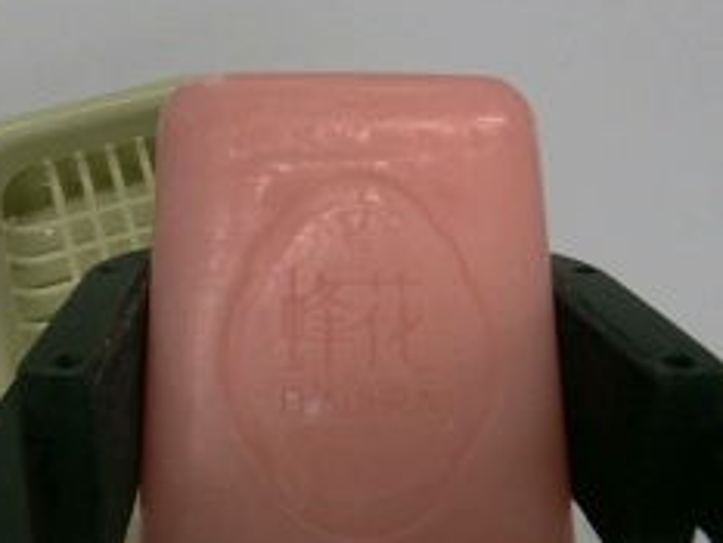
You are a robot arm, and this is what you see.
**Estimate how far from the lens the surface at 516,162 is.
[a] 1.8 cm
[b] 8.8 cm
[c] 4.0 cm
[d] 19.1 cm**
b

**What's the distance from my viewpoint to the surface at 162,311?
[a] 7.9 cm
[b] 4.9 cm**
a

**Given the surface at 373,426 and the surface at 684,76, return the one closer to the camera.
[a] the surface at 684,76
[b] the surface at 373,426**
b

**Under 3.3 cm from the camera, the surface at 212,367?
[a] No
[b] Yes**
a

